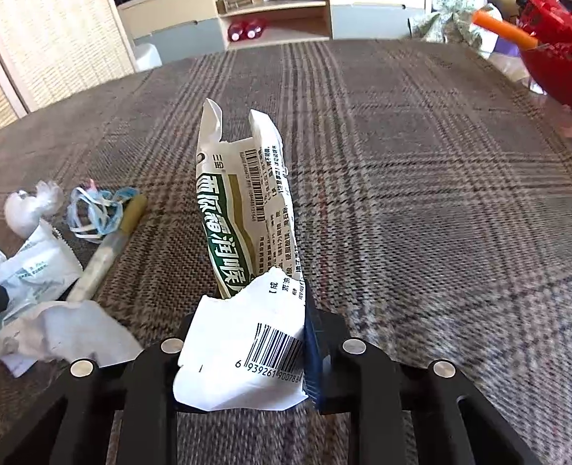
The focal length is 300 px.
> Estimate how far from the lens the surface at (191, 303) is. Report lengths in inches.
Around 5.7 inches
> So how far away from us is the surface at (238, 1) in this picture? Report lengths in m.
Around 1.081 metres
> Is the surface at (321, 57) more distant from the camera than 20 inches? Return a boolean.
False
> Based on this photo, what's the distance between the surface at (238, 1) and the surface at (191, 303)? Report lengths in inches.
Around 57.1 inches
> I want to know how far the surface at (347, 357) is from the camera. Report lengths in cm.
Around 7.4 centimetres
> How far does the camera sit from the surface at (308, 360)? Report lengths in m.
Around 0.079 metres
